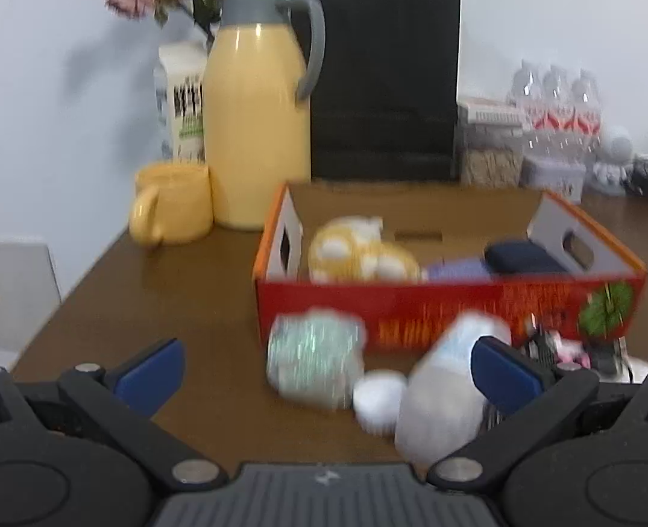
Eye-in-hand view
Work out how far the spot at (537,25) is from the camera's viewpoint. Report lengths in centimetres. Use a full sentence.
The spot at (537,25) sits 66.1 cm from the camera.
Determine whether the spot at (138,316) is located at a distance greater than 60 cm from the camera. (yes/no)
no
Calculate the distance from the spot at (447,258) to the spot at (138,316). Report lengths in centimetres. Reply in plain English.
Straight-line distance, the spot at (447,258) to the spot at (138,316): 33.0 cm.
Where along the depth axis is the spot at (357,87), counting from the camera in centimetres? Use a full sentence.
The depth of the spot at (357,87) is 62.8 cm.
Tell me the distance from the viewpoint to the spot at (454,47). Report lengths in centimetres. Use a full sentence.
The z-distance from the camera to the spot at (454,47) is 58.2 cm.
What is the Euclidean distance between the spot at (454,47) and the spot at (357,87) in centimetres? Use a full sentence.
distance from the spot at (454,47) to the spot at (357,87) is roughly 15.7 cm
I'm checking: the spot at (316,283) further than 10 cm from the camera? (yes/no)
yes
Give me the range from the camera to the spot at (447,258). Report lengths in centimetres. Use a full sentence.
The camera is separated from the spot at (447,258) by 49.3 cm.
